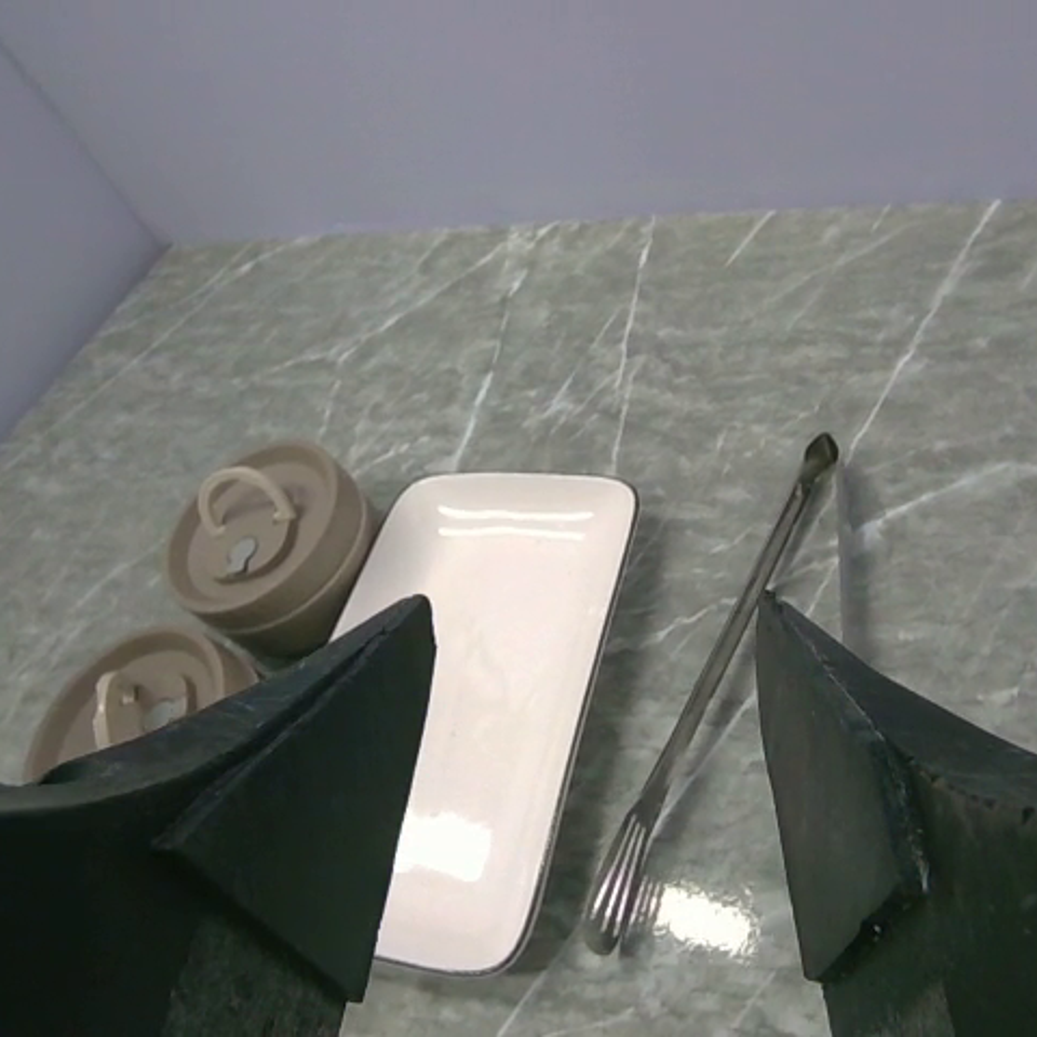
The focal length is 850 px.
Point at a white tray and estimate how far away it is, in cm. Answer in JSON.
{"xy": [513, 556], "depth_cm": 47.0}
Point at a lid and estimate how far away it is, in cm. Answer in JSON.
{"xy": [167, 670], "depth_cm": 43.0}
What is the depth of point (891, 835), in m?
0.072
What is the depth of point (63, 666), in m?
0.546
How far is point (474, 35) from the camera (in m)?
0.588
